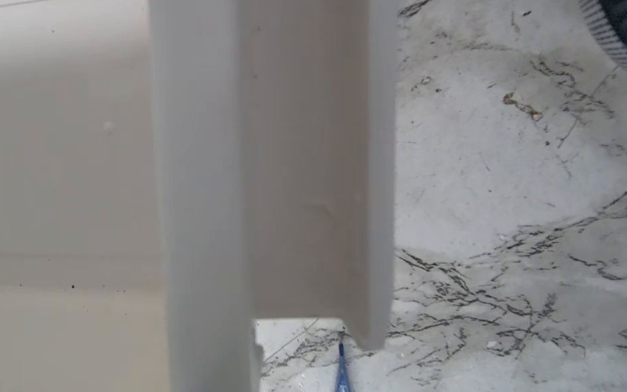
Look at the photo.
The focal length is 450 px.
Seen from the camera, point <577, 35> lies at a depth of 235 mm.
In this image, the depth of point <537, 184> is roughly 243 mm.
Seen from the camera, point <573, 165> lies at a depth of 242 mm.
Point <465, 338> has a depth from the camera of 252 mm.
